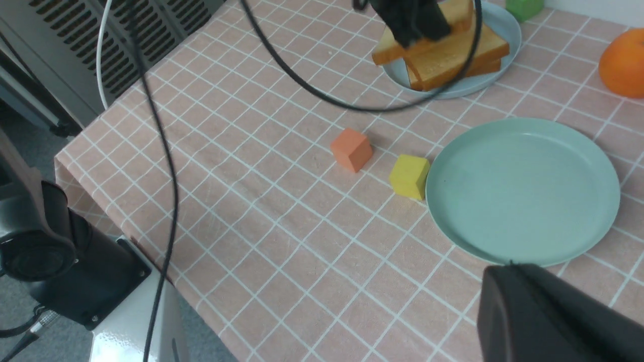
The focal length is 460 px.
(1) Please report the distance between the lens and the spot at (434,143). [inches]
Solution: 22.2 in
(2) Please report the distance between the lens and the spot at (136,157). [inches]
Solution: 28.1 in
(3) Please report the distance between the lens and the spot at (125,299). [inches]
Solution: 21.8 in
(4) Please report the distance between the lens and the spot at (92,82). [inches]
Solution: 41.3 in
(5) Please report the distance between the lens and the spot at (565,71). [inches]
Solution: 22.4 in
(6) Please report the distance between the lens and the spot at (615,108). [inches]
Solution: 20.4 in
